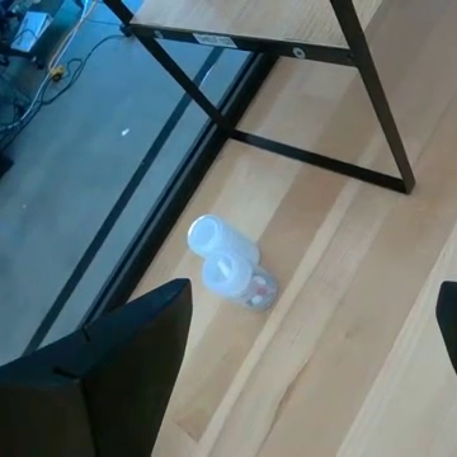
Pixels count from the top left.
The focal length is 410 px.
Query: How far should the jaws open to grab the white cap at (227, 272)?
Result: 3.7 centimetres
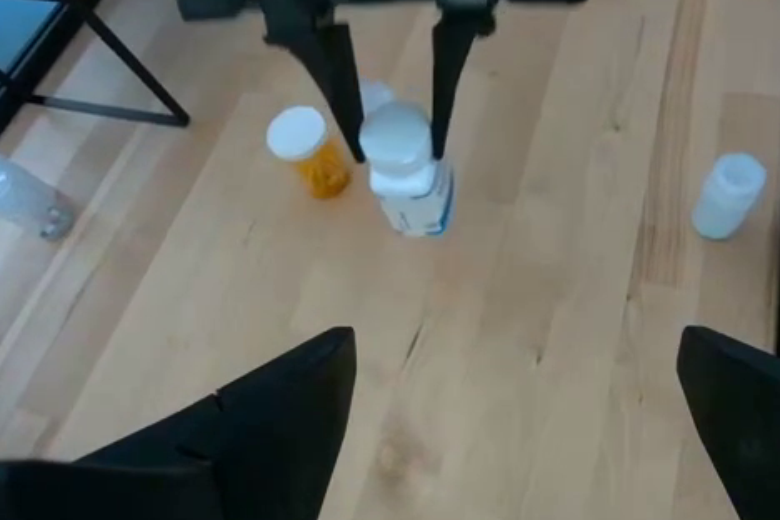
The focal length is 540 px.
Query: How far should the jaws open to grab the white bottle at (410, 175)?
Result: 3.9 centimetres
